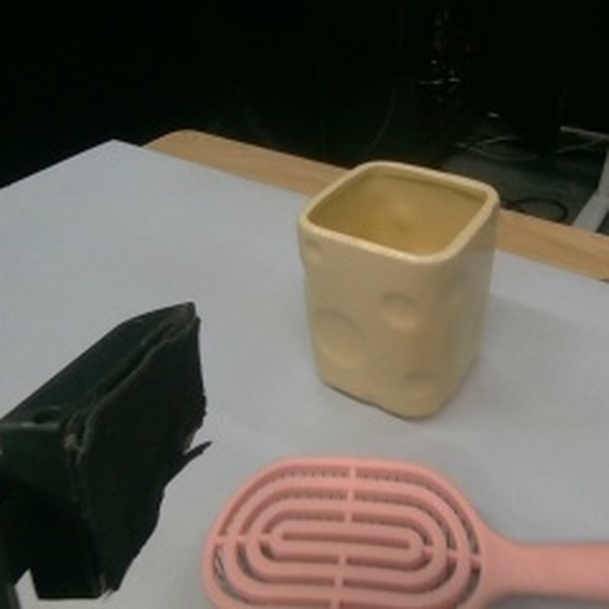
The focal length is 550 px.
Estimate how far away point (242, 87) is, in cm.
159.2
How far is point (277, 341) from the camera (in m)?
0.357
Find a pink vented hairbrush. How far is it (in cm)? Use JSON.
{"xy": [346, 534], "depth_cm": 22.3}
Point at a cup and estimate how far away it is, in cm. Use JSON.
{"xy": [399, 224], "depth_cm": 32.2}
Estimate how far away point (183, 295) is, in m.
0.396
